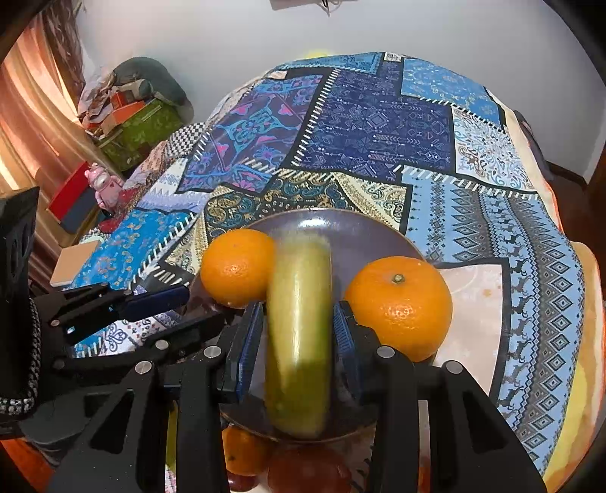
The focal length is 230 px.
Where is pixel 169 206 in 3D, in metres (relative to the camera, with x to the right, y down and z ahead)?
(-0.206, -0.073, 0.338)

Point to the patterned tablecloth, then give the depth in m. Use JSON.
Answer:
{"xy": [378, 125], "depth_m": 0.278}

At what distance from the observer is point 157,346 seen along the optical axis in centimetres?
9.6

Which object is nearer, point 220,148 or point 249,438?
point 249,438

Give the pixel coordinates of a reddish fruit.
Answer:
(309,471)

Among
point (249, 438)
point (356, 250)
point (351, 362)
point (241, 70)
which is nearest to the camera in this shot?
point (351, 362)

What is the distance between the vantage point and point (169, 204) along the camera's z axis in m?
0.34

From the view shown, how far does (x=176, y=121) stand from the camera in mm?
1254

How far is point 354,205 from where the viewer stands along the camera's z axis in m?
0.23

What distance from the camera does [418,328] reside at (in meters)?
0.10

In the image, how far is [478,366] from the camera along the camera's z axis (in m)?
0.10

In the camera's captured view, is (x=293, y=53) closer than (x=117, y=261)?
No

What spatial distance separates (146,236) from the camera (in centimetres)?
29.2

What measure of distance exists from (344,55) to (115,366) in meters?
0.58

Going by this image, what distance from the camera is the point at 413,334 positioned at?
101mm

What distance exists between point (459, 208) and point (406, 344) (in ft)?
0.57

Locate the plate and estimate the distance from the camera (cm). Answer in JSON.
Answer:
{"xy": [378, 231], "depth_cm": 19.0}

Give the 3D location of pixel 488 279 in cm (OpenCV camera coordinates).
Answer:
(14.0, 2.0, 12.7)

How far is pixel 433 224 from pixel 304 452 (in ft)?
0.67

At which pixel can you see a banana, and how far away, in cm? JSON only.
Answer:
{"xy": [299, 334], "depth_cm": 10.7}

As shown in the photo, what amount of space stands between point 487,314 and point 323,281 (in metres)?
0.12
